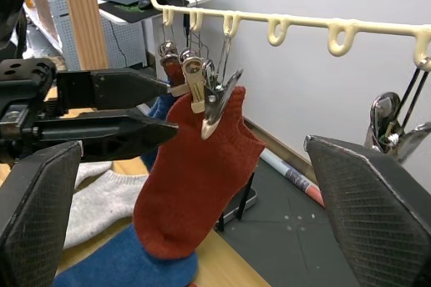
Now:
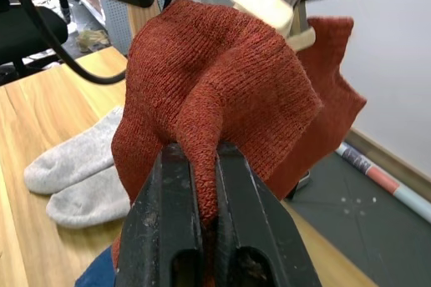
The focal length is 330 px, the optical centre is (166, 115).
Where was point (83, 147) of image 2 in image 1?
hidden
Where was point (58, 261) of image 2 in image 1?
out of view
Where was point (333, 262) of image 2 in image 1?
[246, 276]
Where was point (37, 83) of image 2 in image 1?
out of view
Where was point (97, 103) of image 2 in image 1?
hidden
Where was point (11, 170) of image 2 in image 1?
out of view
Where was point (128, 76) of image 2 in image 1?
moved
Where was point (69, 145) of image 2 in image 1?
hidden
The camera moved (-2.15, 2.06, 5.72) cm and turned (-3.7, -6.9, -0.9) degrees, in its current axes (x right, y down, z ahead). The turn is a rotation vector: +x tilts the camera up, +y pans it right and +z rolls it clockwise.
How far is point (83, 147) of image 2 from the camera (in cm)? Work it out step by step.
In image 1: hidden, so can't triangulate
Estimated depth ~ 41.1 cm
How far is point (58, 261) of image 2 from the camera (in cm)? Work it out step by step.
In image 1: out of view, so can't triangulate
Estimated depth ~ 30.5 cm
